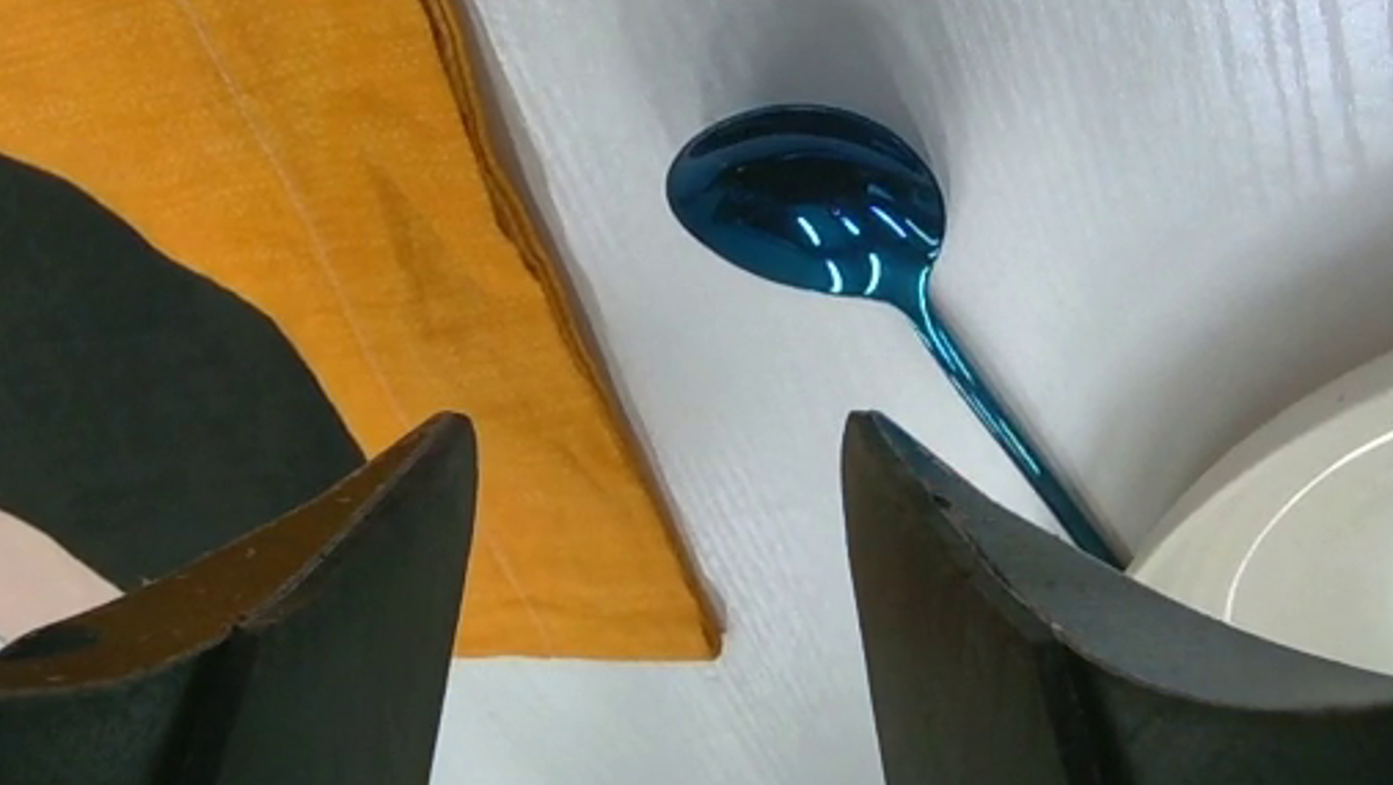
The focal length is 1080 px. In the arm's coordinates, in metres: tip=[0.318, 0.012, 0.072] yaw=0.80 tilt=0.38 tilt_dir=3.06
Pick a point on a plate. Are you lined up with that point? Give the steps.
Plate: pixel (1383, 530)
Where the gripper would land: (717, 270)
Offset right in the image ≈ 0.124 m
Offset up in the image ≈ -0.046 m
Image right, in the arm's axes = (cos(yaw), sin(yaw)) = (cos(0.80), sin(0.80)) = (0.697, 0.717)
Image up, in the arm's axes = (-sin(yaw), cos(yaw)) = (-0.717, 0.697)
Move = offset right × image right + offset up × image up = 0.124 × (0.697, 0.717) + (-0.046) × (-0.717, 0.697) = (0.119, 0.057) m
Goal = tip + move = (0.318, 0.012) + (0.119, 0.057) = (0.437, 0.069) m
Distance to move = √(0.119² + 0.057²) = 0.132 m
Lined up (within 0.02 m)? 0.132 ≥ 0.02, so no
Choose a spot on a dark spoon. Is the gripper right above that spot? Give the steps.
Dark spoon: pixel (813, 199)
Where the gripper would land: (717, 270)
Offset right in the image ≈ 0.015 m
Offset up in the image ≈ 0.017 m
Image right, in the arm's axes = (cos(yaw), sin(yaw)) = (cos(0.80), sin(0.80)) = (0.697, 0.717)
Image up, in the arm's axes = (-sin(yaw), cos(yaw)) = (-0.717, 0.697)
Move = offset right × image right + offset up × image up = 0.015 × (0.697, 0.717) + 0.017 × (-0.717, 0.697) = (-0.002, 0.023) m
Goal = tip + move = (0.318, 0.012) + (-0.002, 0.023) = (0.316, 0.035) m
Distance to move = √((-0.002)² + 0.023²) = 0.023 m
Lined up (within 0.02 m)? 0.023 ≥ 0.02, so no
